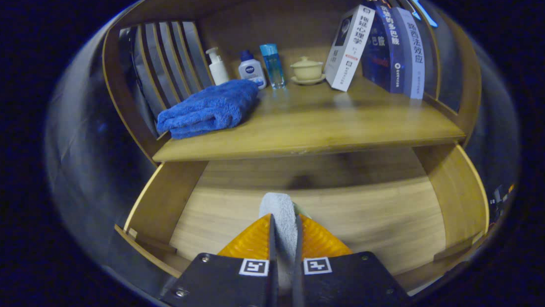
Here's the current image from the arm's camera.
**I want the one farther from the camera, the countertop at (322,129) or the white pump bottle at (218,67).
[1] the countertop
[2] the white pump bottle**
2

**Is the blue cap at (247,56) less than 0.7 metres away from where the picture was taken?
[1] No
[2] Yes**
2

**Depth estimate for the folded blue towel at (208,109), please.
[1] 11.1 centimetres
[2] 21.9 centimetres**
2

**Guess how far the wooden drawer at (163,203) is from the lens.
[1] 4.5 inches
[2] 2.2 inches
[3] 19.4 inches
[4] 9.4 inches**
4

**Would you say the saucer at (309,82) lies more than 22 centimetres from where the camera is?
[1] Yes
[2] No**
1

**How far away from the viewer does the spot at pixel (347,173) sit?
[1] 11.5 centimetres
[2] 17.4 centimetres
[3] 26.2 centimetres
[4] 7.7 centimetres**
3

